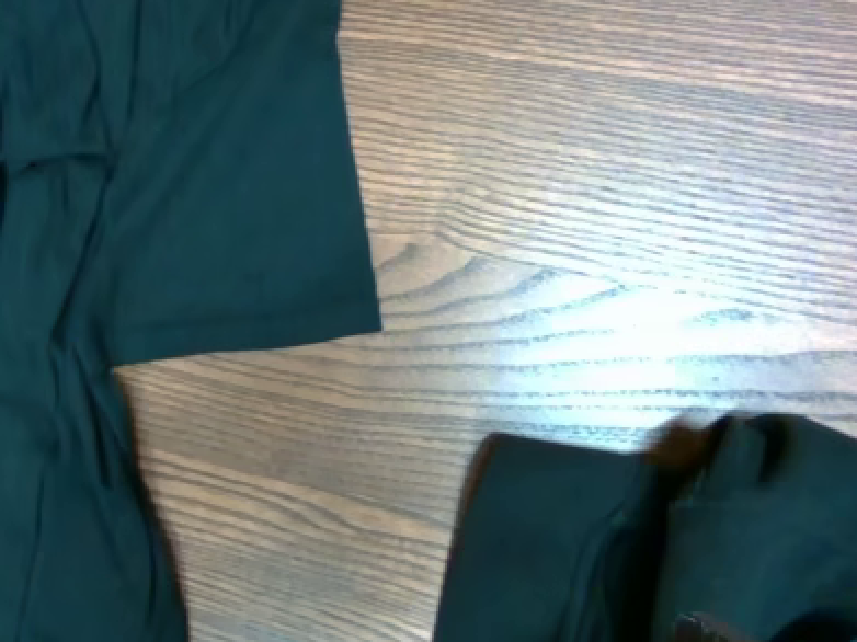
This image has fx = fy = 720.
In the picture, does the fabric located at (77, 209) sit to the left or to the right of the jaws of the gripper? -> left
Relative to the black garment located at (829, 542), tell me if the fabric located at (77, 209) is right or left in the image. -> left
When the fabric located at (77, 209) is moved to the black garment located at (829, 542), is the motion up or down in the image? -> down
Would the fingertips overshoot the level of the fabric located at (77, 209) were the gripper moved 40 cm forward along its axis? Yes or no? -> yes
